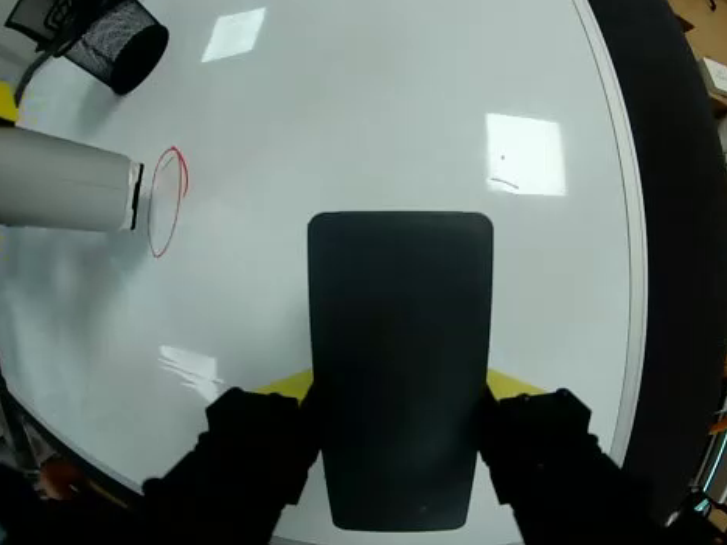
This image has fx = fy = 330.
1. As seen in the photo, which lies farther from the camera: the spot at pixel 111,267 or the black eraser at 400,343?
The spot at pixel 111,267 sits farther back.
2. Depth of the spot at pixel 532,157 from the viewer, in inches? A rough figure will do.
7 inches, roughly.
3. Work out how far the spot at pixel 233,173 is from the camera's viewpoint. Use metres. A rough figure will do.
Depth: 0.20 metres.
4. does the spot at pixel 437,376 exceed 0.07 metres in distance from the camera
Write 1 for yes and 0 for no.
1
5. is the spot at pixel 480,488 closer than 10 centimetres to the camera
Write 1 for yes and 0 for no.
0
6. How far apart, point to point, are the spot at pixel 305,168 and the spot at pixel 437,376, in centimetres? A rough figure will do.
About 15 centimetres apart.
